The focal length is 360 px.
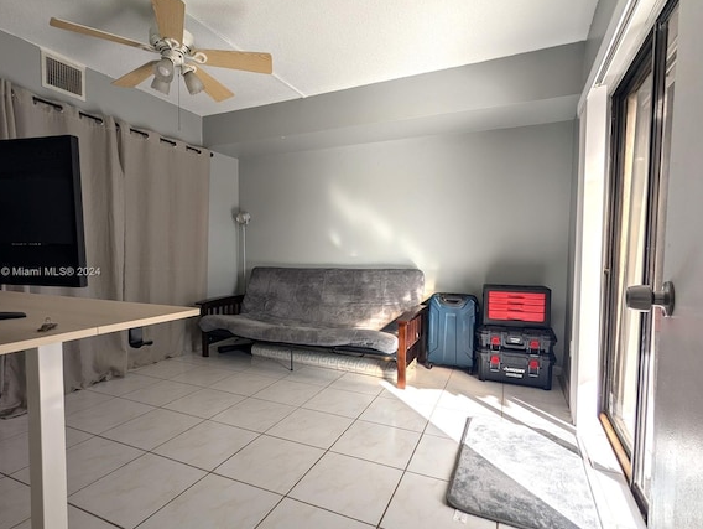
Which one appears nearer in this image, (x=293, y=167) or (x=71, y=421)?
(x=71, y=421)

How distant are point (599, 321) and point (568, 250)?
1071mm

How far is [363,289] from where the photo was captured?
3526 millimetres

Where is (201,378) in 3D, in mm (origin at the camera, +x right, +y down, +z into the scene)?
(-1238, 935, 2904)

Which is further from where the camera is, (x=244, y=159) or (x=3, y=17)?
(x=244, y=159)

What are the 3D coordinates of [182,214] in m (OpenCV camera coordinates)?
(-1.64, -0.48, 3.46)

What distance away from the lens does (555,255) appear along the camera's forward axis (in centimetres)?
315

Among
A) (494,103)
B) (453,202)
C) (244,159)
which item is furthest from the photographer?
(244,159)

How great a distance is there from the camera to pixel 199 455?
1797mm

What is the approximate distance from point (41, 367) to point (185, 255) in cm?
267

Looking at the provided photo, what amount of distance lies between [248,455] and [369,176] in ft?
9.04

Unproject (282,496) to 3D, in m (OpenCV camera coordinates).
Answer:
(-0.29, 0.98, 1.50)

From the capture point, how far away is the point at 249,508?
143 cm

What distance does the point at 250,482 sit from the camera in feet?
5.19

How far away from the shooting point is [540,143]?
3167 mm

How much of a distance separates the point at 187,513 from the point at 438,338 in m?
2.31

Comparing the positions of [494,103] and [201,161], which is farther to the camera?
[201,161]

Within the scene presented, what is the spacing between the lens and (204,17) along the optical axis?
7.17 ft

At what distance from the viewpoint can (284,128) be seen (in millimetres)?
3373

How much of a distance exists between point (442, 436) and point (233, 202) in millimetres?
3388

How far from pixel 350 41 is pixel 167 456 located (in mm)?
2703

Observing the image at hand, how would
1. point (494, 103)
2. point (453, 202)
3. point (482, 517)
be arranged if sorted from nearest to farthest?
point (482, 517) → point (494, 103) → point (453, 202)

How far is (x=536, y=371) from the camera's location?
279cm
